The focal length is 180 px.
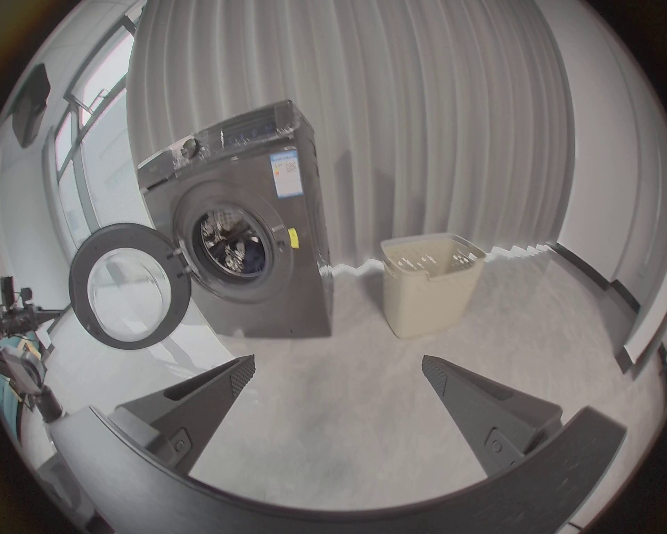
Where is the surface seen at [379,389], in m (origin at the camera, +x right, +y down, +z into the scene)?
(0.156, 0.425, 0.540)

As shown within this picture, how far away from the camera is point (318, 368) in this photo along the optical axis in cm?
63.8

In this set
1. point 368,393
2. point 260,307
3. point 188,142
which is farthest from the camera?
point 260,307

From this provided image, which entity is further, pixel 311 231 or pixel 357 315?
pixel 357 315

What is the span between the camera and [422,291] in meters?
0.56

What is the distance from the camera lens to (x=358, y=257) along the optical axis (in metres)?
1.15

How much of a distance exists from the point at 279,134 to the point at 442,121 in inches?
36.45

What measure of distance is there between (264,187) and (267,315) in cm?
48.4

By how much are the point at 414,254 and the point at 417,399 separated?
0.57 m

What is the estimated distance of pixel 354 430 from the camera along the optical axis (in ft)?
1.42

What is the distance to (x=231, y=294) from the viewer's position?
0.64 m

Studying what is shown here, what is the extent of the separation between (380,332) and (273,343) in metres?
0.48

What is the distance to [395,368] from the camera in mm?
598

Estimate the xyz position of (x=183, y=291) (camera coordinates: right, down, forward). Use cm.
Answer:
(-54.6, 8.9, 53.7)

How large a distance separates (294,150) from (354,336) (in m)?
0.71

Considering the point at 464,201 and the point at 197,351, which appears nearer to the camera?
the point at 197,351

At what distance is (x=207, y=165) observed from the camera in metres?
0.38

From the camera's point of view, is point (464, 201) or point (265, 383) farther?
point (464, 201)

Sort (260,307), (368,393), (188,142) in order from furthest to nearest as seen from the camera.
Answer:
(260,307) > (368,393) > (188,142)

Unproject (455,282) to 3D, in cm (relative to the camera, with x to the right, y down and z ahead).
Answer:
(42.2, 5.6, 55.7)

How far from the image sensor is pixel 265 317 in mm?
689

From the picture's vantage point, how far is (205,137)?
1.131ft

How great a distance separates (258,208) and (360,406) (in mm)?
685
